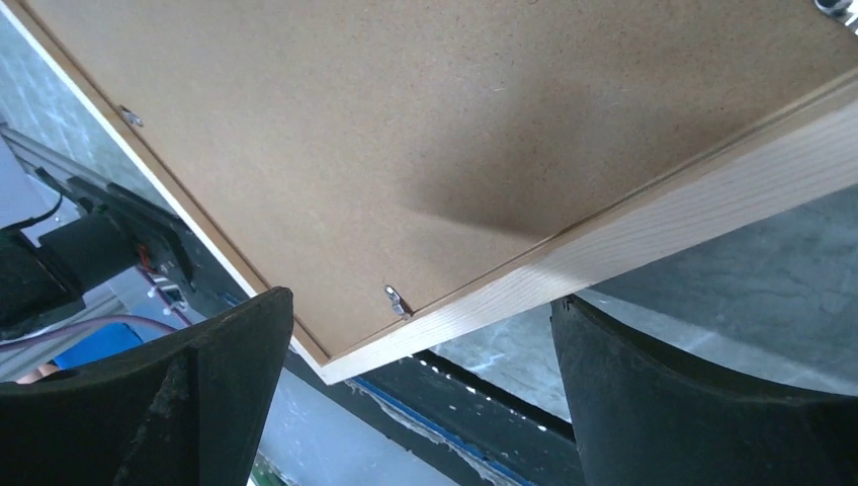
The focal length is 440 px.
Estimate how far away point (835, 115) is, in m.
0.086
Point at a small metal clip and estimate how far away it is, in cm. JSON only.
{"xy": [401, 308], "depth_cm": 22.1}
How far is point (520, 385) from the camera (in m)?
0.209
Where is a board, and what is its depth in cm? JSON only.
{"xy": [468, 152], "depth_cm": 14.6}
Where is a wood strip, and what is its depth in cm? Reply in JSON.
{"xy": [790, 162], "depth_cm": 9.6}
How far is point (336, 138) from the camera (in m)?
0.179
